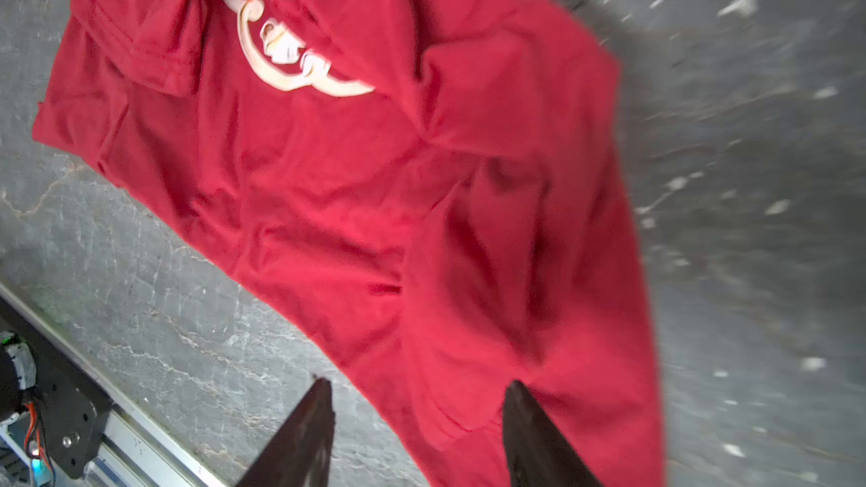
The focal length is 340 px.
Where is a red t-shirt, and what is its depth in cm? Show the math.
Position in the image: (356, 125)
Endpoints: (276, 308), (549, 2)
Size in pixels = sqrt((549 - 276)^2 + (308 - 2)^2) = 410 px
Physical size ≈ 21.6 cm
Distance = focal length * physical size / size in pixels = 340 * 21.6 / 410 = 17.9 cm
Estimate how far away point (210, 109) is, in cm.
21.8
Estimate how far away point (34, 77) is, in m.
0.28
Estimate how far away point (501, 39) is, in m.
0.16
